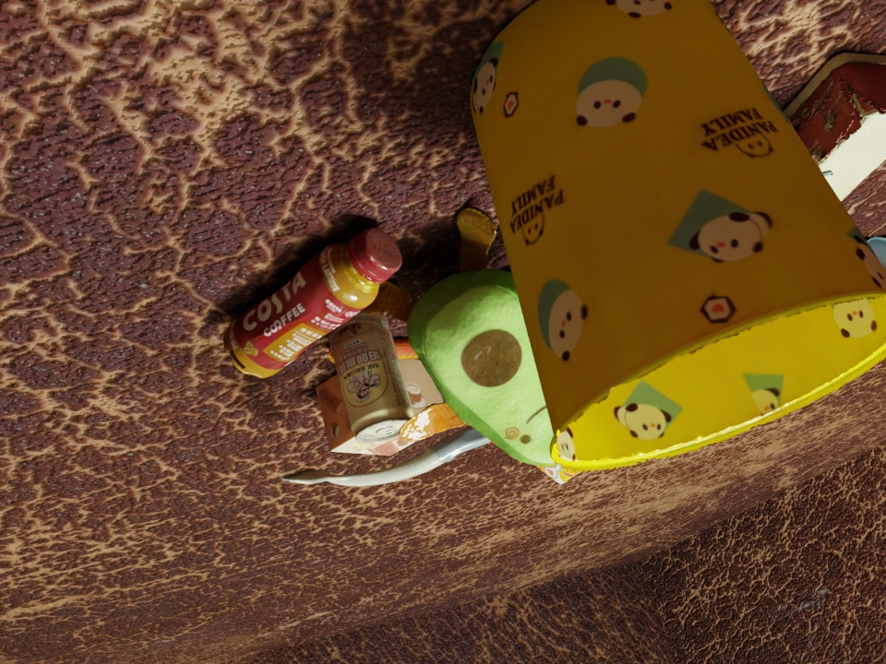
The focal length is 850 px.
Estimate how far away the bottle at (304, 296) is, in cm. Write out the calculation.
Edges: (233, 364), (395, 241)
Physical span ≈ 16.7 cm
Apparent span = sqrt((395 - 233)^2 + (364 - 241)^2) = 203 px
Depth = focal length * physical span / apparent span = 850 * 16.7 / 203 = 69.9 cm
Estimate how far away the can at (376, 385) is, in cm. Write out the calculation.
Edges: (356, 315), (387, 440)
Physical span ≈ 12.0 cm
Apparent span = sqrt((387 - 356)^2 + (440 - 315)^2) = 129 px
Depth = focal length * physical span / apparent span = 850 * 12.0 / 129 = 79.1 cm
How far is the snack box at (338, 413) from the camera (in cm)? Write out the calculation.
Edges: (324, 425), (442, 397)
Physical span ≈ 13.2 cm
Apparent span = sqrt((442 - 324)^2 + (425 - 397)^2) = 121 px
Depth = focal length * physical span / apparent span = 850 * 13.2 / 121 = 92.7 cm
